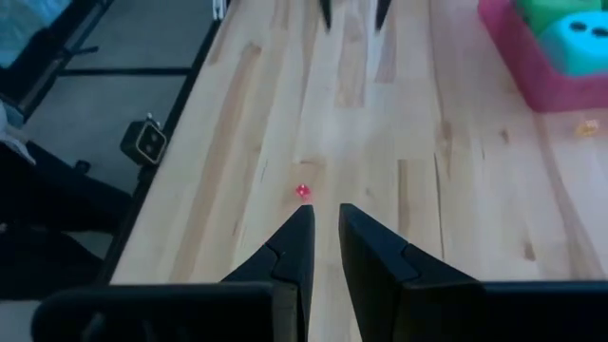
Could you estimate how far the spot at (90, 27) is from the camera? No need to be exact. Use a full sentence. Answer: The camera sees the spot at (90, 27) at a depth of 222 cm.
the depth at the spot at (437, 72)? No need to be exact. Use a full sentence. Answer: The z-distance from the camera to the spot at (437, 72) is 45 cm.
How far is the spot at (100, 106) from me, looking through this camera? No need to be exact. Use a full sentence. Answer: The estimated depth of the spot at (100, 106) from the camera is 175 cm.
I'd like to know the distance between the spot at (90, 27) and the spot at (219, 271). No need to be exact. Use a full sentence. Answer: Taking depth into account, the spot at (90, 27) and the spot at (219, 271) are 263 cm apart.
